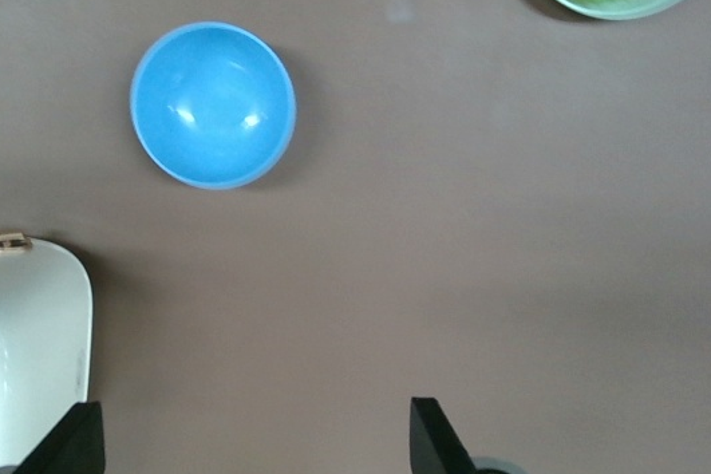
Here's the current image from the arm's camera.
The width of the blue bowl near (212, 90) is 13.7 centimeters.
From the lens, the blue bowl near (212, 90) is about 47.3 centimeters away.
